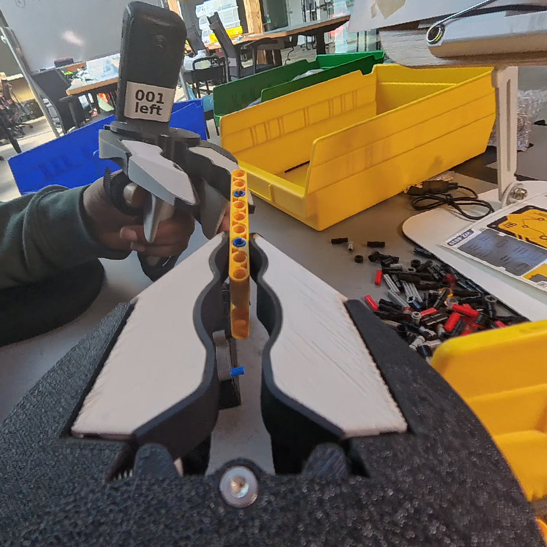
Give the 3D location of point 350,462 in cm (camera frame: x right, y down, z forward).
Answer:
(1.3, 3.4, 6.3)

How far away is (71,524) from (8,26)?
2.63m

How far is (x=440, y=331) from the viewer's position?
0.24 meters

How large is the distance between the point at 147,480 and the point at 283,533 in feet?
0.07

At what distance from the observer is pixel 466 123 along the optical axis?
1.326ft

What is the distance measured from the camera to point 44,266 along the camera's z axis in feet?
1.05

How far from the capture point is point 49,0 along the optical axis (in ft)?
5.79

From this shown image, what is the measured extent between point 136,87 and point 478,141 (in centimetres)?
40.0

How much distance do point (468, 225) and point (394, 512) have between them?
33.3 centimetres

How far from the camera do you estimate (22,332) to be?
0.30 meters

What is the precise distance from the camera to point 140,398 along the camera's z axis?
0.220ft

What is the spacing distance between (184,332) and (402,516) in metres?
0.06

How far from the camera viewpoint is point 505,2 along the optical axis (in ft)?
0.65

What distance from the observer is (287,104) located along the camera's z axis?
490mm

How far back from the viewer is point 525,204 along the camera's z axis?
32.9 cm

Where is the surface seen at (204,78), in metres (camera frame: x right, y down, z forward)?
(-0.528, -1.411, 2.375)

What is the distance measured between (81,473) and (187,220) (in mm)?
237

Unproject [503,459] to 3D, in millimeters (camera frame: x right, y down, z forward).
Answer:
(40, 33, 64)
